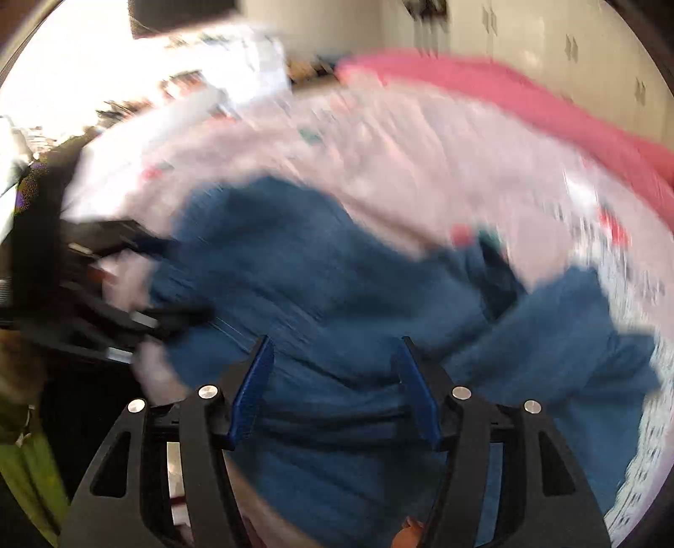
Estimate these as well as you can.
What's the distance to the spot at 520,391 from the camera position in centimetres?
I'd say 9.6cm.
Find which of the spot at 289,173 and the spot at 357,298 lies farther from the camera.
It's the spot at 289,173.
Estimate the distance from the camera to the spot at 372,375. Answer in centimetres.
Looks like 11.2cm.
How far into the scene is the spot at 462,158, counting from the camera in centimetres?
It's roughly 30.9cm from the lens.
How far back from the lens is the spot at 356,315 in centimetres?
Roughly 12.8cm.
